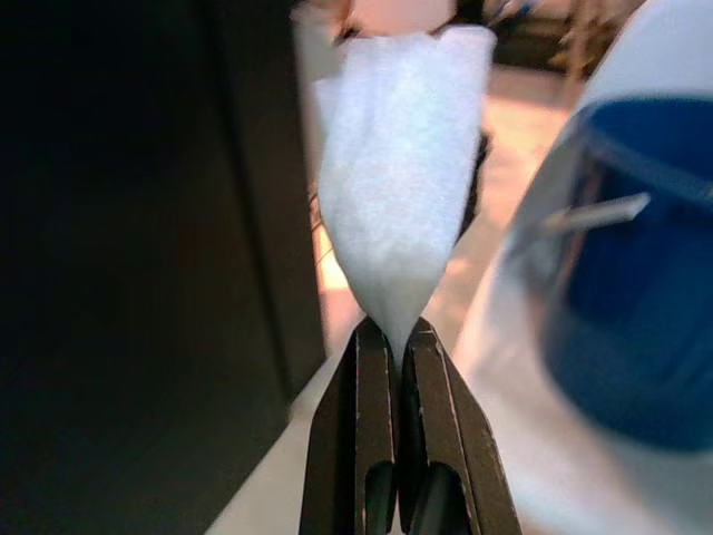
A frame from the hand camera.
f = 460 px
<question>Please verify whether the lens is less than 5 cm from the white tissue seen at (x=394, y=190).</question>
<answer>No.</answer>
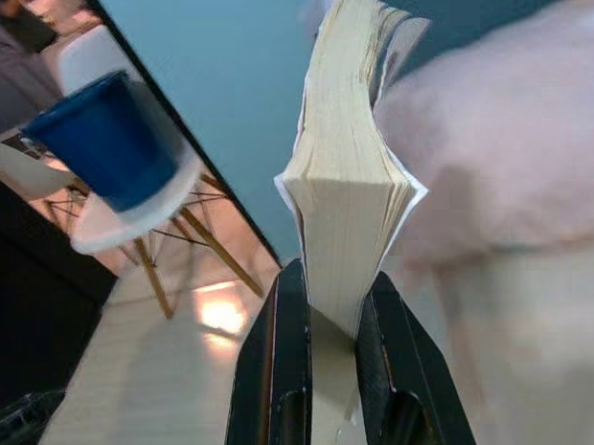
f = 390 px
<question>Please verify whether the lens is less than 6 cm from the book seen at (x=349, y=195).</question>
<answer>No.</answer>
